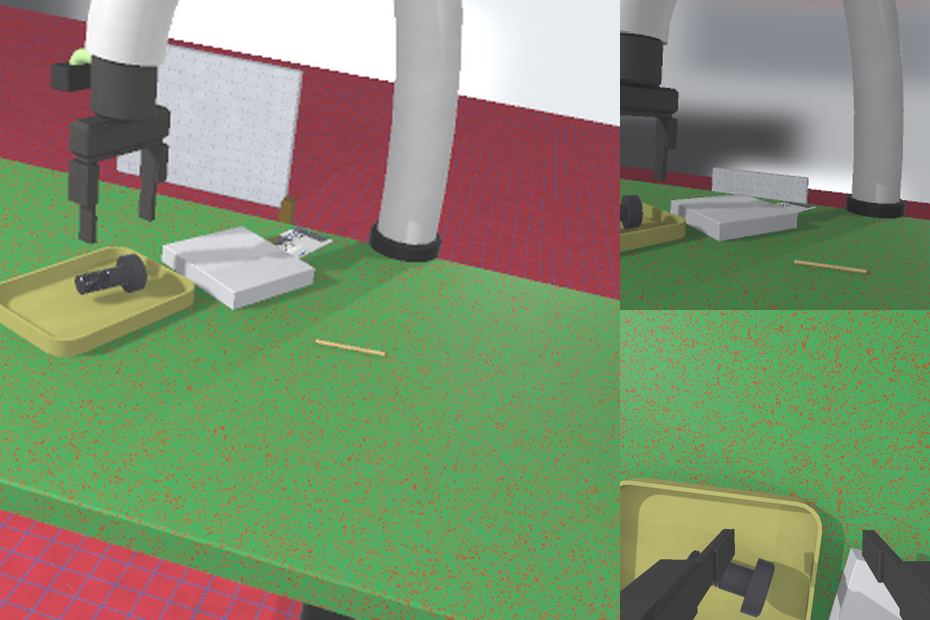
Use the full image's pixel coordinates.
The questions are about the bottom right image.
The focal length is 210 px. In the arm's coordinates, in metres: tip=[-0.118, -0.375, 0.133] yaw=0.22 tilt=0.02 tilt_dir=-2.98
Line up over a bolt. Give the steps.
Bolt: at (741, 581)
Where the gripper would land: (799, 520)
Error right in the picture ≈ -0.043 m
Error up in the picture ≈ -0.036 m
Picture right, in the arm's axes = (cos(yaw), sin(yaw)) = (cos(0.22), sin(0.22)) = (0.976, 0.218)
Picture up, in the arm's axes = (-sin(yaw), cos(yaw)) = (-0.218, 0.976)
Move = error right * picture right + error up * picture up = -0.043 * (0.976, 0.218) + (-0.036) * (-0.218, 0.976) = (-0.034, -0.045) m
New position = tip + move = (-0.118, -0.375) + (-0.034, -0.045) = (-0.152, -0.420) m
Distance to move = sqrt((-0.034)^2 + (-0.045)^2) = 0.056 m
Lined up before moving (within 0.02 m)? 0.056 >= 0.02, so no
